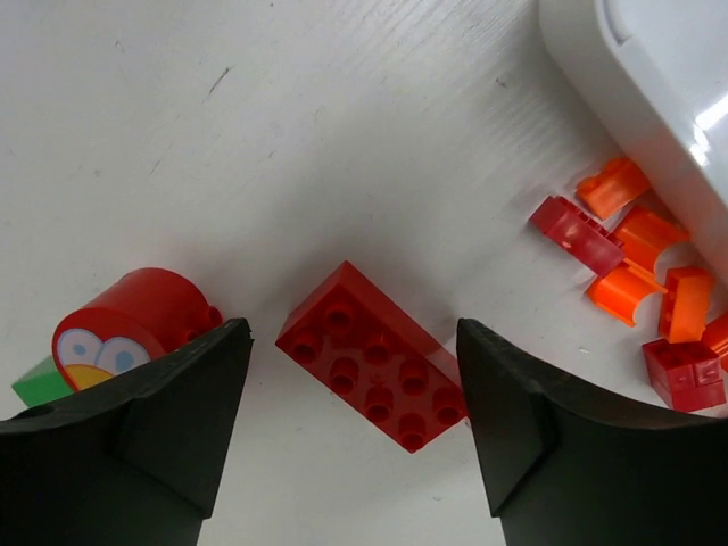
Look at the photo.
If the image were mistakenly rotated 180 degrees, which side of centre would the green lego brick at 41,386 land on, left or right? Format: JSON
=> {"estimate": "right"}
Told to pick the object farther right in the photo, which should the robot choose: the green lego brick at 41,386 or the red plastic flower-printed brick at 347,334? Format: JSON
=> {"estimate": "the red plastic flower-printed brick"}
